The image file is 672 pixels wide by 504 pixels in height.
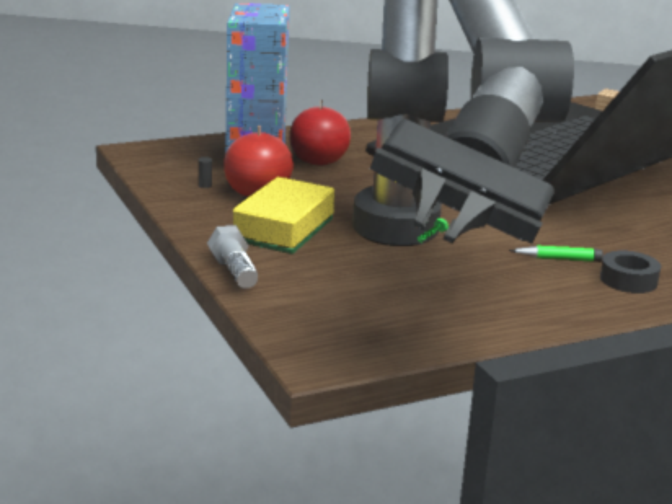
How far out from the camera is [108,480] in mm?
1886

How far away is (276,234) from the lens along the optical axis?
105.9 cm

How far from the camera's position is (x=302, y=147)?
125.8 centimetres

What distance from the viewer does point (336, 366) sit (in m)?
0.878

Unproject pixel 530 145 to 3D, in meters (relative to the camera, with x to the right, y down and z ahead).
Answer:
(0.230, -0.126, 1.346)

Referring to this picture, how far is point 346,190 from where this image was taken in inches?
48.11

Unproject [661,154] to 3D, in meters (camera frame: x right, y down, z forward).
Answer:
(0.378, -0.114, 1.331)

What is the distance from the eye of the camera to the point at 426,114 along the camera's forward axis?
3.449 ft

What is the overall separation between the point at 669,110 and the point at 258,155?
17.02 inches

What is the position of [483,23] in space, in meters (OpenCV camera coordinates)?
(0.120, -0.187, 0.924)

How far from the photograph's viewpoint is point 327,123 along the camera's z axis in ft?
4.107

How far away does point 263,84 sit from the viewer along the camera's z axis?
120.4 centimetres

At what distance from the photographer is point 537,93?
0.879m
